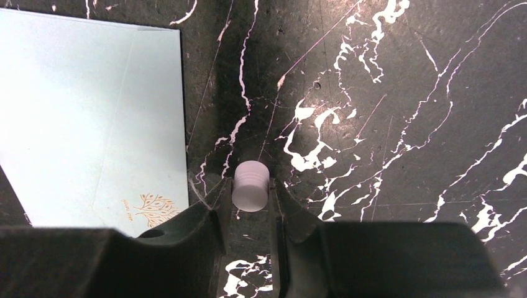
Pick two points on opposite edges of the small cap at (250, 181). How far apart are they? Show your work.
Physical size ≈ 2.8 cm
Edges: (248, 212), (253, 160)
Size in the image = √((253 - 248)² + (212 - 160)²) = 52 px
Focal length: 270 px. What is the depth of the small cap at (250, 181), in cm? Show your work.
Depth = focal length × physical size / size in the image = 270 × 2.8 / 52 = 14.5 cm
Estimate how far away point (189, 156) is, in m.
0.151
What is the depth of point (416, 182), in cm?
15.7
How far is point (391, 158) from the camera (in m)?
0.148
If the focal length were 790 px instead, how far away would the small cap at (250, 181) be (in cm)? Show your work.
Depth = focal length × physical size / size in the image = 790 × 2.8 / 52 = 42.5 cm
